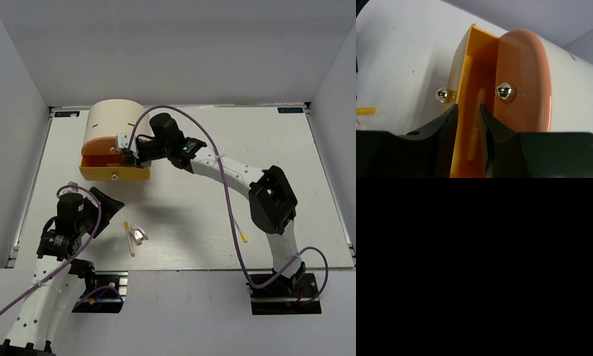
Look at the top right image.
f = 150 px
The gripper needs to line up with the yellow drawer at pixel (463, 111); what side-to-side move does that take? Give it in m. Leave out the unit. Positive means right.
-0.013
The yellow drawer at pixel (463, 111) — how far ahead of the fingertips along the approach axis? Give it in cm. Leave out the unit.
4.9
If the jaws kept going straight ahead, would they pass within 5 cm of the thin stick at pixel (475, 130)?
no
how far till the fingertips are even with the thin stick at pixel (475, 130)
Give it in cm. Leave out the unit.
2.3
